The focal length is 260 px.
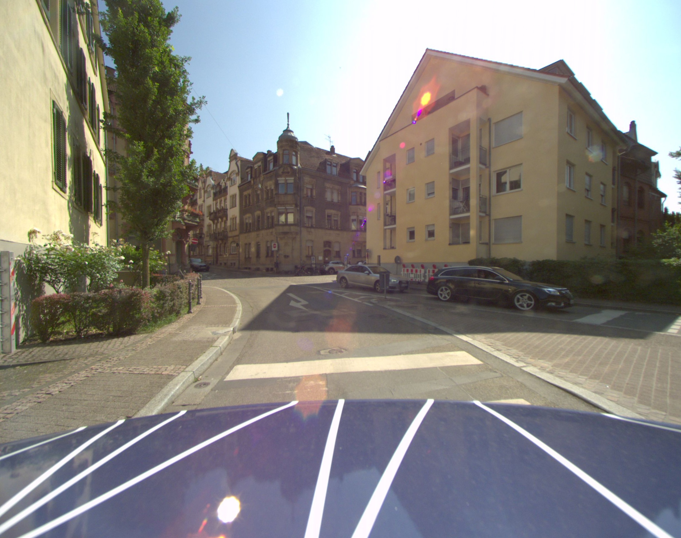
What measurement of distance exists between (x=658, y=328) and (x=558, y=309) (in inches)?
78.8

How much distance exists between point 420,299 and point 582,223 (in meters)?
11.3

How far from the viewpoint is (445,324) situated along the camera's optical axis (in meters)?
6.76

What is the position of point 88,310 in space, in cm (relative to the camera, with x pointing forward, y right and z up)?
(471, -448, -74)

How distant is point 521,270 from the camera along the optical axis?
13.9 meters

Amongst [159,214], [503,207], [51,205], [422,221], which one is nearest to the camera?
[51,205]

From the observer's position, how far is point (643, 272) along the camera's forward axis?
9.44m

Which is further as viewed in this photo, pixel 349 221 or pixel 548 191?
pixel 349 221

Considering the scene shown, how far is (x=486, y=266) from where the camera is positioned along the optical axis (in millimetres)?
13445

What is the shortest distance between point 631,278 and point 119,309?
15744 millimetres

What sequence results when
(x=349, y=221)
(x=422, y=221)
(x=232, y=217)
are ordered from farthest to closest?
(x=232, y=217), (x=349, y=221), (x=422, y=221)

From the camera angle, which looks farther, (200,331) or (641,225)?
(641,225)

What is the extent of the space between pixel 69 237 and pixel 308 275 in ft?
68.7

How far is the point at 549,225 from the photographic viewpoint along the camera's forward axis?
12.9 m

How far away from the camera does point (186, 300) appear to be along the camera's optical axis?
765cm

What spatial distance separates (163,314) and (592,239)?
2212cm

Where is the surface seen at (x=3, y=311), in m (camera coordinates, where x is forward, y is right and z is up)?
(3.84, -4.88, -0.62)

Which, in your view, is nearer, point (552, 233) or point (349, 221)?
point (552, 233)

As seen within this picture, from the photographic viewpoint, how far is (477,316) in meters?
7.58

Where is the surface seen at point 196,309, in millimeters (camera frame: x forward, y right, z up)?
(8652, -4721, -1307)

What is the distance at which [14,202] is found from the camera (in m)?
4.40

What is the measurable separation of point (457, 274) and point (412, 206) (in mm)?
9108

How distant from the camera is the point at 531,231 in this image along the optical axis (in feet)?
44.6
